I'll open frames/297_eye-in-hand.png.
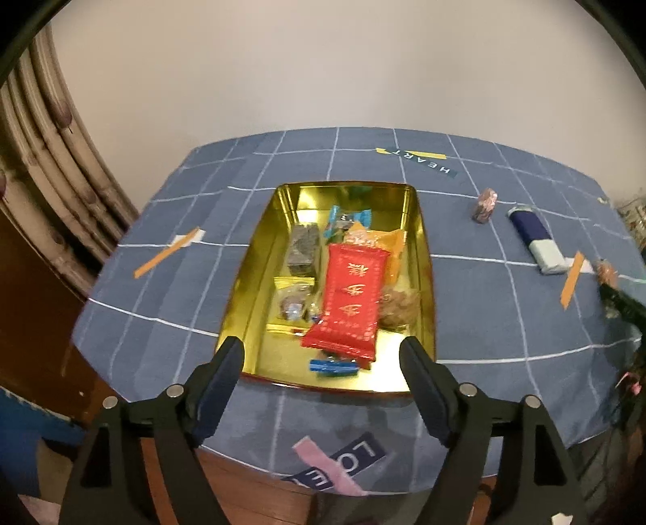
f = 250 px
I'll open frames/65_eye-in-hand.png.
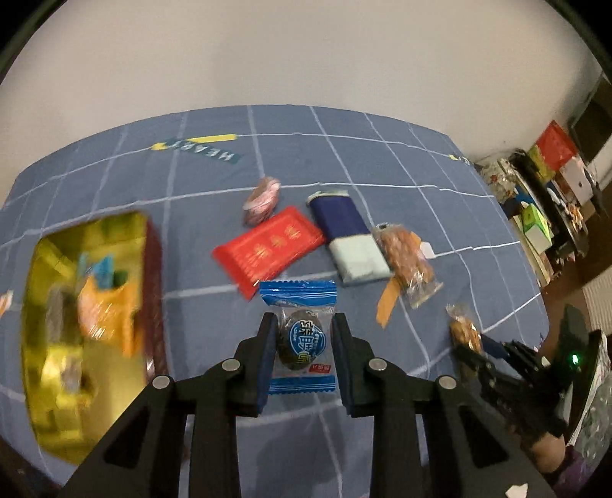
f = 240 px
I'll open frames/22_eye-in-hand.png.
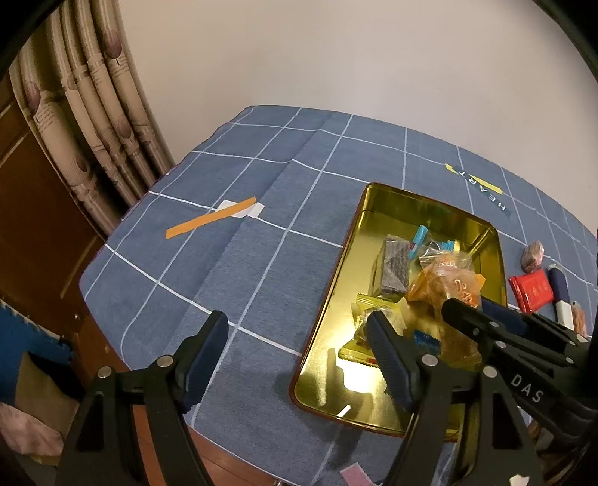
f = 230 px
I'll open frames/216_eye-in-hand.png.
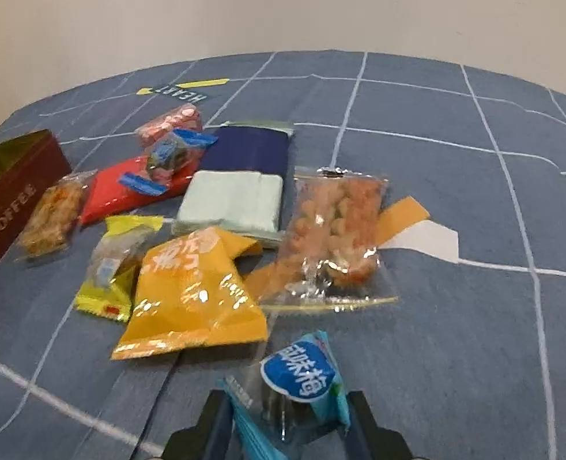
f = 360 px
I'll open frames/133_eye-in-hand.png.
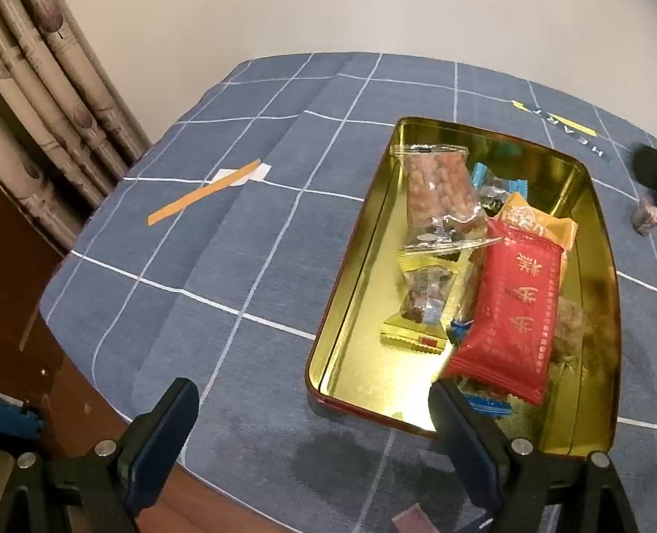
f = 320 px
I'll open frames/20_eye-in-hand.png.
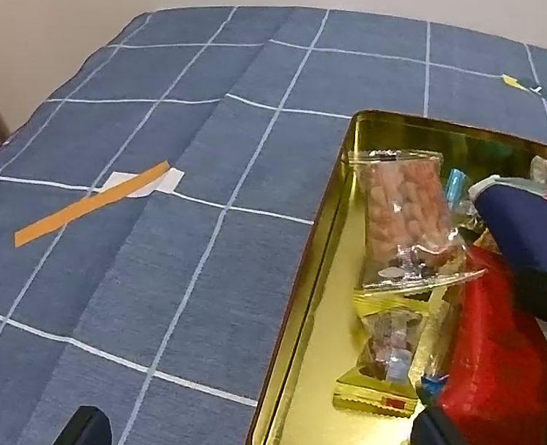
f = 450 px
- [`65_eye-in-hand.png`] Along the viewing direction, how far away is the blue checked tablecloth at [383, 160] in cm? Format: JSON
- {"answer_cm": 36.4}
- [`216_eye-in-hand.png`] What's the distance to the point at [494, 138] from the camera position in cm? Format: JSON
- {"answer_cm": 25.6}
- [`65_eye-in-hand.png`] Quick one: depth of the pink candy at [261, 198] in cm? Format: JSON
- {"answer_cm": 23.4}
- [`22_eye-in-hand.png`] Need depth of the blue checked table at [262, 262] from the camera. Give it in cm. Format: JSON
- {"answer_cm": 24.9}
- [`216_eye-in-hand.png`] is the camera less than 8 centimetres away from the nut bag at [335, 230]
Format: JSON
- {"answer": false}
